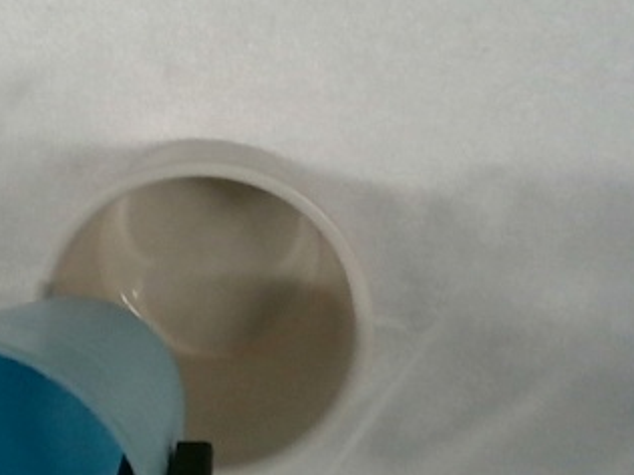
(1) Find the depth of the white mug seen at (x=220, y=319). In mm, please. Just the number.
Solution: 302
(2) Please give distance of the white mug seen at (x=220, y=319) from pixel (x=89, y=401). In mm, please. Just the number.
Solution: 172
(3) Pixel (x=431, y=71) closer than pixel (x=123, y=393)? Answer yes or no.
Solution: No.
(4) Depth to pixel (x=49, y=393), please. In mm, please. Just the number.
Solution: 206
(5) Tell me if pixel (x=413, y=188) is beyond 400 millimeters from the camera. Answer yes or no.
Solution: No.
(6) ok so pixel (x=377, y=427) and pixel (x=89, y=401), which one is further away from the camera in this shot
Solution: pixel (x=377, y=427)
(7) Give me the depth of pixel (x=258, y=288). In mm, please. Just the number.
Solution: 301
